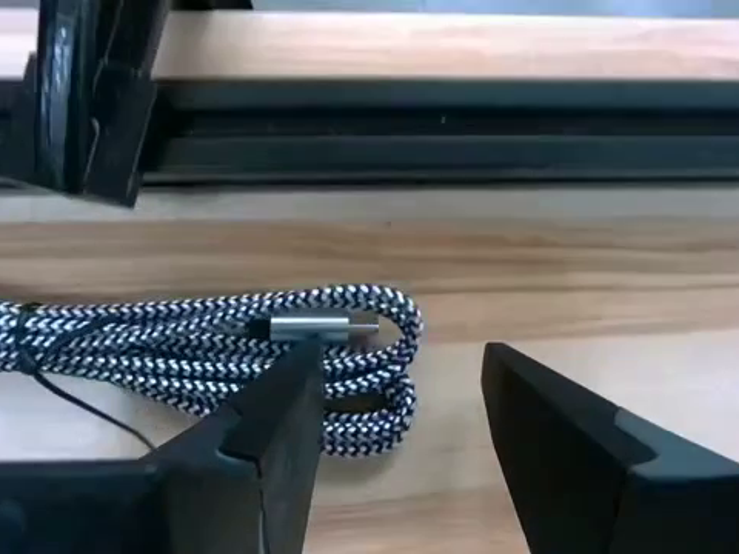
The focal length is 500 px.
- Guess how far the point at 628,320 is from the lens.
(A) 12 centimetres
(B) 18 centimetres
- A
- What's the z-distance of the point at 530,208 from the camera?
(A) 7 centimetres
(B) 12 centimetres
- B
- So how much further back is the point at 458,473 than the point at 236,456, then?
(A) 5 centimetres
(B) 3 centimetres
(C) 2 centimetres
(D) 1 centimetre
- A
- Please compute the straight-line distance between the point at 458,473 and the point at 296,246.
(A) 10 centimetres
(B) 17 centimetres
(C) 6 centimetres
(D) 28 centimetres
- C
- Tell me the distance from the viewpoint to the point at 296,246.
(A) 11 centimetres
(B) 16 centimetres
- A
